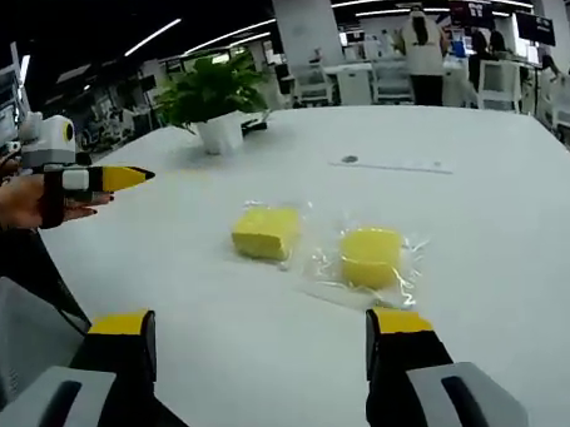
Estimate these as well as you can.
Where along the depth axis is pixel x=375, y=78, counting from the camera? Somewhere near 273.0cm.
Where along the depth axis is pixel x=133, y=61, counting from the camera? Somewhere near 467.9cm.
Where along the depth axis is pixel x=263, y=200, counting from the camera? Somewhere near 54.1cm.
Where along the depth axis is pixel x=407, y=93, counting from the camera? Somewhere near 263.7cm.
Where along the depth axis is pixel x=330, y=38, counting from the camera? Somewhere near 455.6cm.
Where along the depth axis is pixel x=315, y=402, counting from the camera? Somewhere near 20.1cm.
